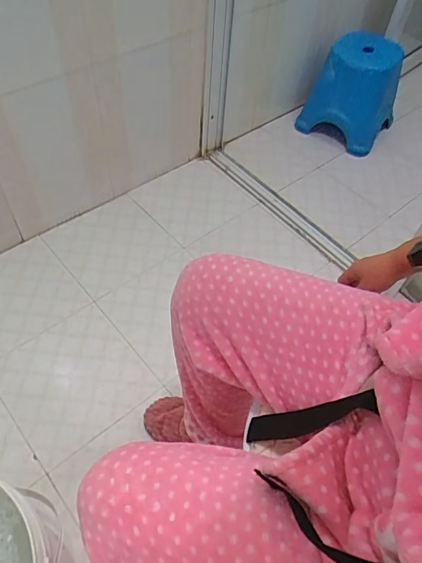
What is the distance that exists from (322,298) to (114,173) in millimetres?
1083

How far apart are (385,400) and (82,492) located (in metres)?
0.301

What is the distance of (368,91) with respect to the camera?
1.491m

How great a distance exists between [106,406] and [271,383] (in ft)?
1.902

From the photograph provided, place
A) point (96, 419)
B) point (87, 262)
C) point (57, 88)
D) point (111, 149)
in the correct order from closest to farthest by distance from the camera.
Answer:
point (96, 419)
point (57, 88)
point (87, 262)
point (111, 149)

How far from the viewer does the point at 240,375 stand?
562 millimetres

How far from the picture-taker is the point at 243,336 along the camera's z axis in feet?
1.779

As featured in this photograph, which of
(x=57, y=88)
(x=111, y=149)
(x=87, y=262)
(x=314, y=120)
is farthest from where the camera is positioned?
(x=314, y=120)

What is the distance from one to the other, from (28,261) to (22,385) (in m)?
0.376

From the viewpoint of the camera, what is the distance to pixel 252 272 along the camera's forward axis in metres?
0.564

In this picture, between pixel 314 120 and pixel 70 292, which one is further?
pixel 314 120

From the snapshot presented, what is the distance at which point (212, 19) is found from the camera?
4.139 ft

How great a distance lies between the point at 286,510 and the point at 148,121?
1256 millimetres

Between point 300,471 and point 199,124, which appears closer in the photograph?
point 300,471

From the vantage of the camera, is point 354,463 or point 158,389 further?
point 158,389

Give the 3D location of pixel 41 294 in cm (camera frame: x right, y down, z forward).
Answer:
(-45.2, 3.5, 118.1)

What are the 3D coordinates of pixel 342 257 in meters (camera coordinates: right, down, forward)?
(0.390, -0.070, 1.312)

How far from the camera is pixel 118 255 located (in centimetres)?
125.9

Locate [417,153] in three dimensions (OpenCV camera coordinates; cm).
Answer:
(74.9, -46.5, 161.2)

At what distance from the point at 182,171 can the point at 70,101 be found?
45.4 cm

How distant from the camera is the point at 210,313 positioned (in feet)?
1.822

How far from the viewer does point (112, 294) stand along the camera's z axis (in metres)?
1.191

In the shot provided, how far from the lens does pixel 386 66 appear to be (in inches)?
57.58
